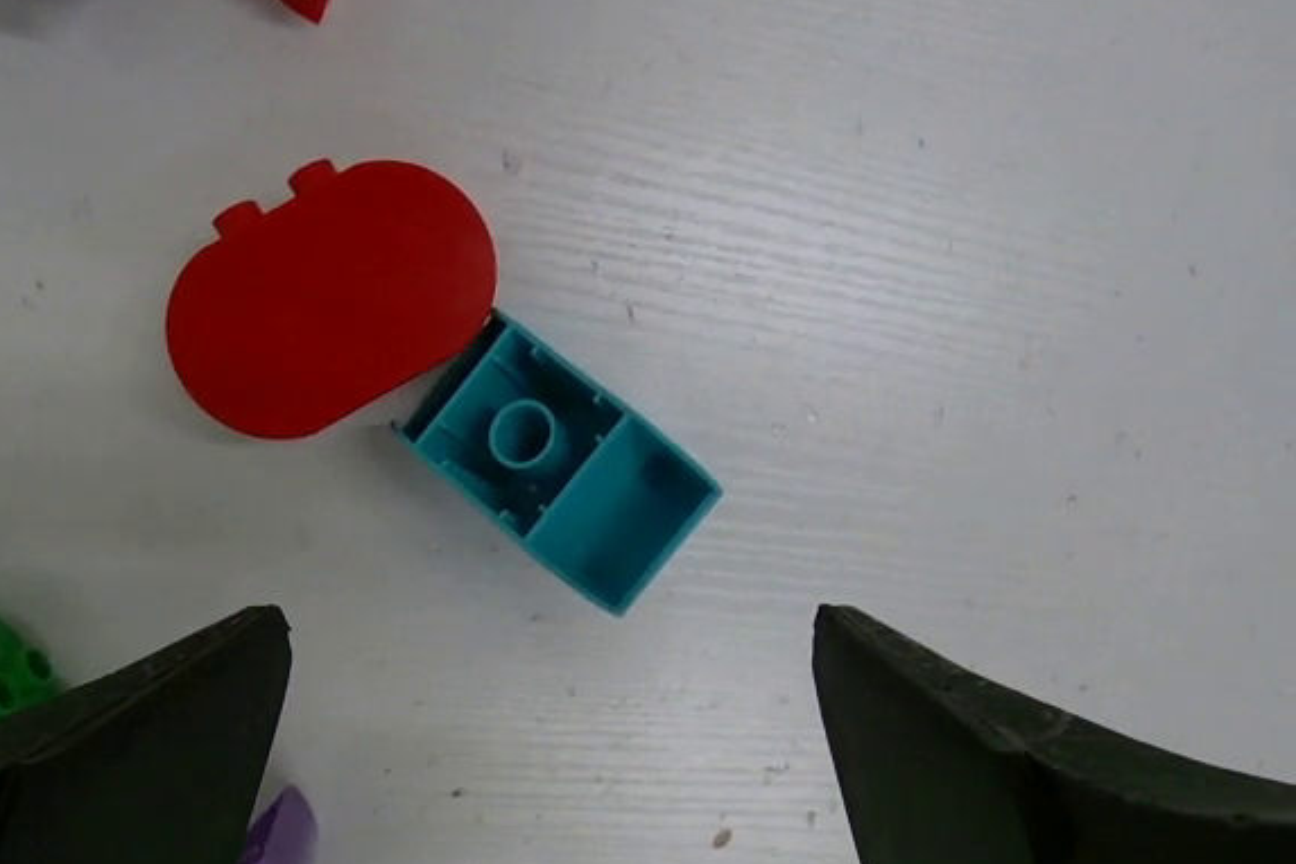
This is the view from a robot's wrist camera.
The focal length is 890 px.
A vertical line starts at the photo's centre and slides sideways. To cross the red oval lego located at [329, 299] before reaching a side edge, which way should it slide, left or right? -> left
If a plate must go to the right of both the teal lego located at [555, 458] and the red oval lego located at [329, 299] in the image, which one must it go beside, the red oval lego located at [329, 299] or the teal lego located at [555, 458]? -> the teal lego
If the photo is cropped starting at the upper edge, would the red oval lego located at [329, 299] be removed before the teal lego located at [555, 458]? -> yes
